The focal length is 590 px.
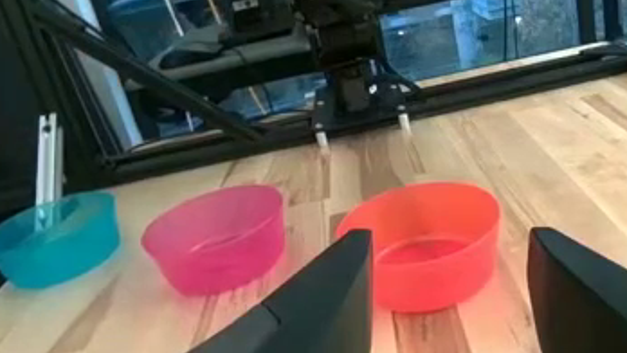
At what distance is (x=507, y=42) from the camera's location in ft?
10.862

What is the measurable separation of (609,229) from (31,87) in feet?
2.222

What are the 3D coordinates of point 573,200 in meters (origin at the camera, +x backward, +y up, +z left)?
(-0.475, -0.021, -0.223)

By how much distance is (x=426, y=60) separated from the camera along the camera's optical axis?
333.8cm

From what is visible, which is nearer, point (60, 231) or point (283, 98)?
point (60, 231)

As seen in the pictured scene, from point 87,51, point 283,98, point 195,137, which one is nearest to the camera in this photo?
point 87,51

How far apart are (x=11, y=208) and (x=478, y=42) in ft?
9.711

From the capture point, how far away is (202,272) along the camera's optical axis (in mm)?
482

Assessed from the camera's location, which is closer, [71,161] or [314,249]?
[314,249]

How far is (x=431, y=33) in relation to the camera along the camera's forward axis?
3281mm

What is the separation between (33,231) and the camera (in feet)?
2.073

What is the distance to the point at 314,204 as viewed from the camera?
59.9cm

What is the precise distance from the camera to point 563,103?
70.2 cm

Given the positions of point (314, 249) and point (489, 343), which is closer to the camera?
point (489, 343)

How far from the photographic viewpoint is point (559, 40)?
10.865 feet

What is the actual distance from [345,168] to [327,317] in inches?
23.63

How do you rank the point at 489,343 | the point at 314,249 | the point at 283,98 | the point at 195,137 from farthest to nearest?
1. the point at 283,98
2. the point at 195,137
3. the point at 314,249
4. the point at 489,343

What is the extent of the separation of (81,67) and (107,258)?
0.313 m

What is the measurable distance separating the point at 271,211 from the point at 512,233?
0.209 metres

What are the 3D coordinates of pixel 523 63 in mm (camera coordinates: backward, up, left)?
(-860, 174, -325)

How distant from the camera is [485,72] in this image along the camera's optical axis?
33.50 inches

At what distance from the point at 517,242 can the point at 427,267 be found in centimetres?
11.9

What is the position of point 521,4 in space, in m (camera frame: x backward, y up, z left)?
(-3.272, 1.017, -1.229)
